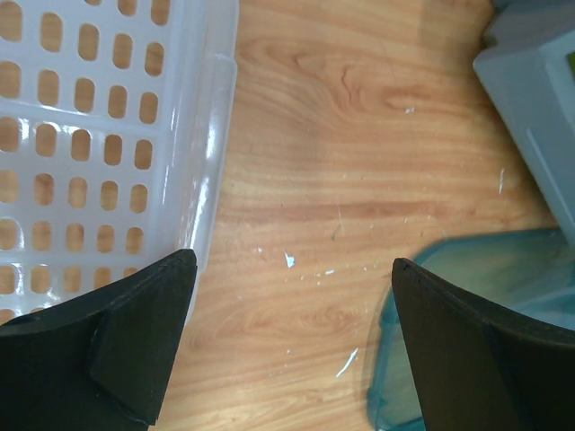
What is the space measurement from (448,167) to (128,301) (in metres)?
0.31

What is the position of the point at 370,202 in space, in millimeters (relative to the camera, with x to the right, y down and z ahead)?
(67, -14, 302)

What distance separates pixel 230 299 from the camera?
268mm

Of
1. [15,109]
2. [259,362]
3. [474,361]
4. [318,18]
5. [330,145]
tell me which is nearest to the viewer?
[474,361]

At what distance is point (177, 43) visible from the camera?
20.3cm

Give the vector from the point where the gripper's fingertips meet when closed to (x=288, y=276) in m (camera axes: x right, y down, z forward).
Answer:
(-0.003, 0.028, 0.137)

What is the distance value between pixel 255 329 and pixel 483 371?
0.23 meters

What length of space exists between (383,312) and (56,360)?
1.042 ft

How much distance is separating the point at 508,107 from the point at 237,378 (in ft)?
1.01

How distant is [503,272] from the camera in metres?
0.42

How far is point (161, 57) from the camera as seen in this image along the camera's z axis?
0.20 metres

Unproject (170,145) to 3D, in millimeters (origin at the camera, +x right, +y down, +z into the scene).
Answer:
(-76, -45, 217)

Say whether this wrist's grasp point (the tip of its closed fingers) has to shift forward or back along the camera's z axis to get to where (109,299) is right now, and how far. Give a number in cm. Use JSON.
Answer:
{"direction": "back", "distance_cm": 5.8}

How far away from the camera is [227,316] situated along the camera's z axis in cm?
27.1

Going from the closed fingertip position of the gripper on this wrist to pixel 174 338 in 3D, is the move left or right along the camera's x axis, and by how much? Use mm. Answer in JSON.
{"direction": "left", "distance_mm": 43}

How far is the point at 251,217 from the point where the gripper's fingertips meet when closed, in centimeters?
11.3

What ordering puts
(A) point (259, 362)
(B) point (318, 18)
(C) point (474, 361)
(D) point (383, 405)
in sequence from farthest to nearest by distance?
1. (D) point (383, 405)
2. (A) point (259, 362)
3. (B) point (318, 18)
4. (C) point (474, 361)

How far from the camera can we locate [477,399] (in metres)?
0.08

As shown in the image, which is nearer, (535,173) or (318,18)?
(318,18)

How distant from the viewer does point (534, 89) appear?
0.24 m

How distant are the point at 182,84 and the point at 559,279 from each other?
1.789 ft

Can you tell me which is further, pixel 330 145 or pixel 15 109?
pixel 330 145

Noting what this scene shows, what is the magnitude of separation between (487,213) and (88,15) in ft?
1.26

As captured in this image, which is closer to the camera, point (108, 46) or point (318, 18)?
point (108, 46)

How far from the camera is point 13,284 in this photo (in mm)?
201

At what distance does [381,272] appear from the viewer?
13.00 inches

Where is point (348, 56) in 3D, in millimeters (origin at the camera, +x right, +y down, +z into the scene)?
(40, -119, 255)
